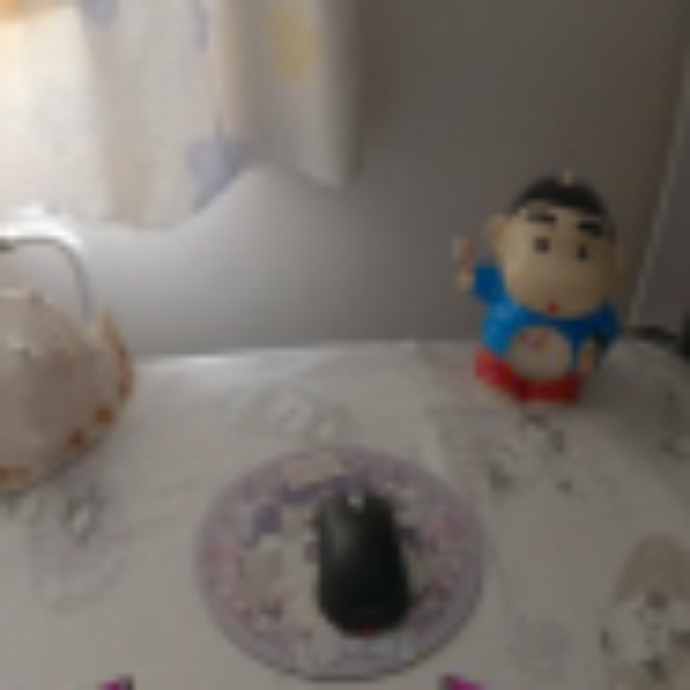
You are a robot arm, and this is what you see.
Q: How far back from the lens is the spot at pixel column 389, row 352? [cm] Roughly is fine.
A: roughly 71 cm
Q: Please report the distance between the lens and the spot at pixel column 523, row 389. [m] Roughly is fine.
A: roughly 0.64 m
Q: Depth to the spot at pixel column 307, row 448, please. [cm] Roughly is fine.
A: roughly 58 cm
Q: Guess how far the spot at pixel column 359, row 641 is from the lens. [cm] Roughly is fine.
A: roughly 43 cm
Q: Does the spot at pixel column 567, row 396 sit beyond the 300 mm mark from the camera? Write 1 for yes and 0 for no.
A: 1
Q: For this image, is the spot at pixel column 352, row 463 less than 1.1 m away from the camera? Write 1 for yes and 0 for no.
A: 1
